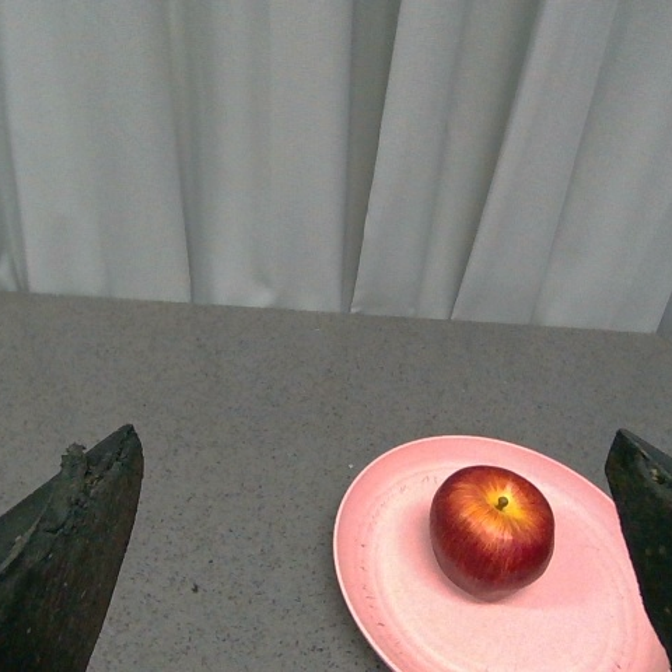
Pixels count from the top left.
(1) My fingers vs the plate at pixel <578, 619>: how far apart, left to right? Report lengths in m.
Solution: Best guess: 0.161 meters right.
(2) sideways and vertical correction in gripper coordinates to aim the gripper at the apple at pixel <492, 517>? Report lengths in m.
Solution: Shift 0.099 meters right and 0.201 meters down.
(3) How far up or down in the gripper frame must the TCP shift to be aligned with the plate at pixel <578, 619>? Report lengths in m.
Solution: You'd move 0.271 meters down.
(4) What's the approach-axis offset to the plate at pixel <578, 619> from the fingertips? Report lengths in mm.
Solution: Close to 146 millimeters.
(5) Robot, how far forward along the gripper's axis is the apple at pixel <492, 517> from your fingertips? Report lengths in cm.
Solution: I'd say 16.8 centimeters.
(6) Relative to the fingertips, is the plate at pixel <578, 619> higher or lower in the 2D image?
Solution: The plate at pixel <578, 619> is lower in the 2D image.
